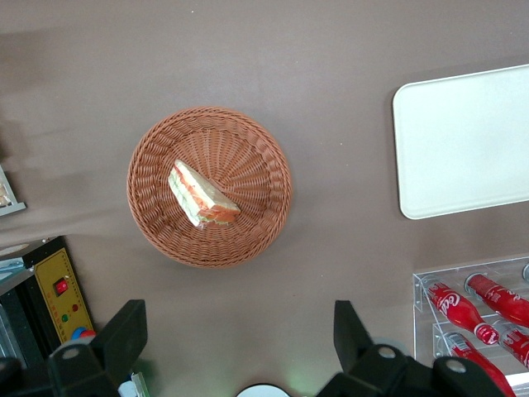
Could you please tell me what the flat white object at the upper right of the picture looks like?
A rectangular white tray
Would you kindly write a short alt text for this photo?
A robot gripper's view of a grey tabletop with a wrapped sandwich in a wicker basket, a white tray and red bottles.
In gripper coordinates, how is the sandwich at pixel (201, 195) offset from the fingertips, in centimetres? Round it.
left 9 cm / up 0 cm / forward 36 cm
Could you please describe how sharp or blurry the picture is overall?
Mostly sharp and clear
